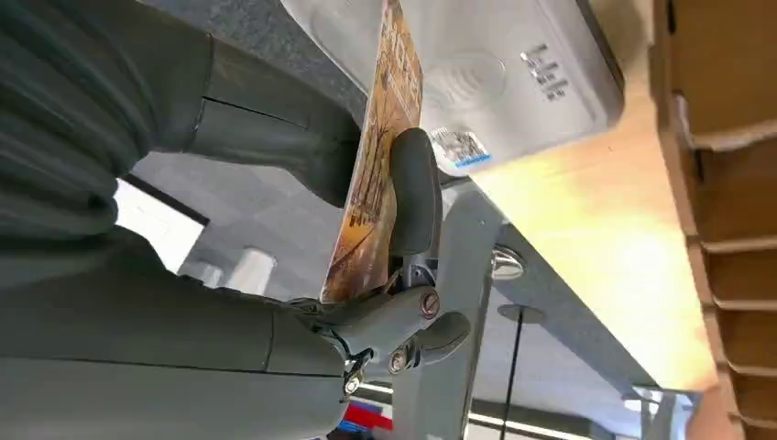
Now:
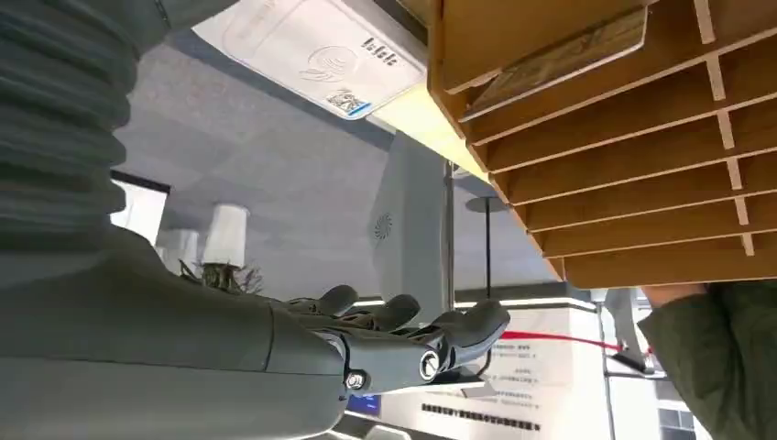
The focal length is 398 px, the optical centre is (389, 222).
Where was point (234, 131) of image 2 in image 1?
[285, 181]
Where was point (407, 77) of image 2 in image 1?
[569, 124]
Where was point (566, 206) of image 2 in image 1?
out of view
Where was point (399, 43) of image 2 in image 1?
[582, 63]
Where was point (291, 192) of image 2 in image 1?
[323, 253]
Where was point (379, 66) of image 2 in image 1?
[533, 98]
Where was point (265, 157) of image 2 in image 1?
[307, 213]
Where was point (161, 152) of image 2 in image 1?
[212, 186]
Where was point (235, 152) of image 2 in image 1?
[280, 202]
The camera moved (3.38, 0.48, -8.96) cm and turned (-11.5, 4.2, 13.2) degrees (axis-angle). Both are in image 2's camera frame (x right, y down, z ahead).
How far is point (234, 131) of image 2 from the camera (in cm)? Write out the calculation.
Match in image 1: (285, 181)
Lens distortion: small
With the camera's turn undone = (285, 181) rotated by (11.5, -4.2, -13.2) degrees = (232, 127)
Parallax in y = 127 - 131 = -4 px, too small to triangulate
Depth by eye ≈ 185.5 cm
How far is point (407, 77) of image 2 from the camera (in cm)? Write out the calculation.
Match in image 1: (569, 124)
Lens distortion: small
With the camera's turn undone = (569, 124) rotated by (11.5, -4.2, -13.2) degrees = (511, 0)
Parallax in x = 511 - 407 = 104 px
Pixels from centre = 511 - 389 = 122 px
Depth = (focal length × move right - pixels from centre × move ahead) / parallax = (398 × 3.38 - 122 × (-8.96)) / 104 = (1345.24 - (-1093.12)) / 104 = 2438.36 / 104 = 23.4 cm
